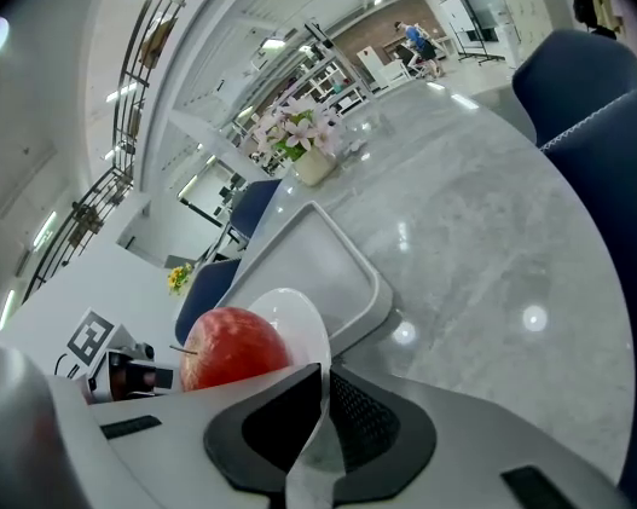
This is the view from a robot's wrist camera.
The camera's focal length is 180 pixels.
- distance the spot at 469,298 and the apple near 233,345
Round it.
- 18 cm
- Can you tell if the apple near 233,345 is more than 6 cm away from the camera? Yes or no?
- Yes
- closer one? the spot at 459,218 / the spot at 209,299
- The spot at 459,218
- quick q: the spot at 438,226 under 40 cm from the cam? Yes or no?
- Yes
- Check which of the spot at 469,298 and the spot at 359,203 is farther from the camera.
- The spot at 359,203
